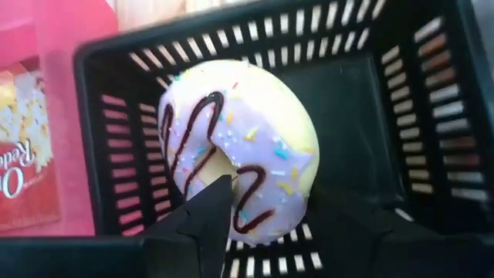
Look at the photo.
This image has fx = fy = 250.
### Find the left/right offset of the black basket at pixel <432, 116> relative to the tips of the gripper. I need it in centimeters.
right: 7.2 centimeters

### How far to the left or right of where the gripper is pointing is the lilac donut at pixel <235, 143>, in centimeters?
left: 1.5 centimeters

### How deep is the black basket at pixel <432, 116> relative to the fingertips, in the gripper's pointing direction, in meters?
0.012 meters

